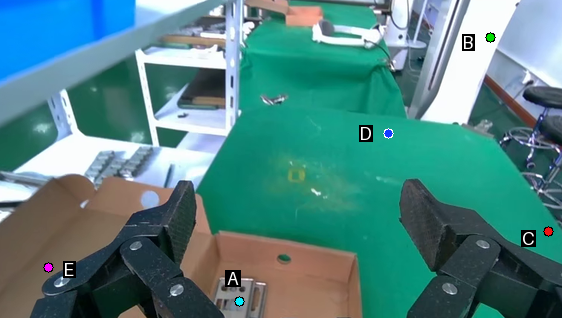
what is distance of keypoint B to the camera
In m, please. about 1.504m
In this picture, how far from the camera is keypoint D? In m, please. about 0.732m
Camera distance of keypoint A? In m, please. about 0.371m
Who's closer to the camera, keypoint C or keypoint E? keypoint E
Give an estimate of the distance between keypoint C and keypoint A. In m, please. about 0.497m
